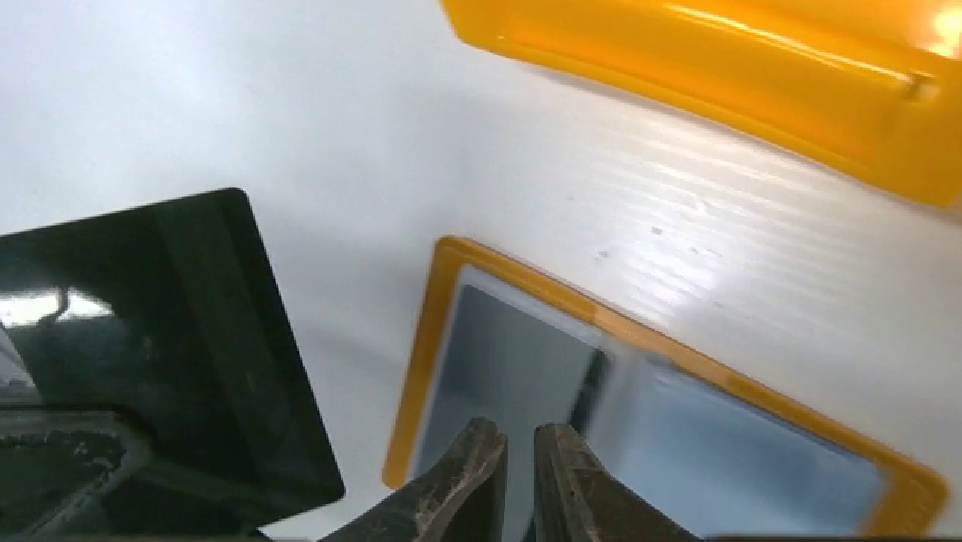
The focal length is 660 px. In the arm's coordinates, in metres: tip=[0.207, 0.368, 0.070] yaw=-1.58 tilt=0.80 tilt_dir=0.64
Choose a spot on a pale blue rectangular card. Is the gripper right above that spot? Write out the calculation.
Pale blue rectangular card: at (741, 451)
Where the gripper would land: (619, 370)
Offset right in the image ≈ 0.037 m
Offset up in the image ≈ -0.017 m
Image right, in the arm's axes = (cos(yaw), sin(yaw)) = (cos(-1.58), sin(-1.58)) = (-0.009, -1.000)
Image up, in the arm's axes = (-sin(yaw), cos(yaw)) = (1.000, -0.009)
Move = offset right × image right + offset up × image up = 0.037 × (-0.009, -1.000) + (-0.017) × (1.000, -0.009) = (-0.017, -0.037) m
Target = tip + move = (0.207, 0.368) + (-0.017, -0.037) = (0.190, 0.331) m
Distance to move = √((-0.017)² + (-0.037)²) = 0.041 m
Lined up (within 0.02 m)? 0.041 ≥ 0.02, so no
